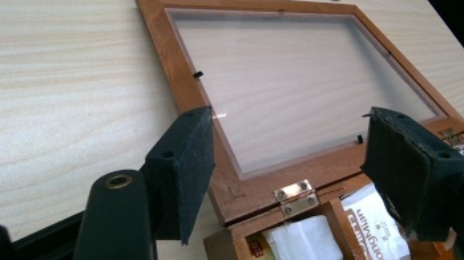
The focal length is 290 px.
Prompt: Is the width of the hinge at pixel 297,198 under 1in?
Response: Yep

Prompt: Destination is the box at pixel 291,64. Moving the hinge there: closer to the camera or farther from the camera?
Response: Farther

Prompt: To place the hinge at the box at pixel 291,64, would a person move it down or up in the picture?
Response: Up

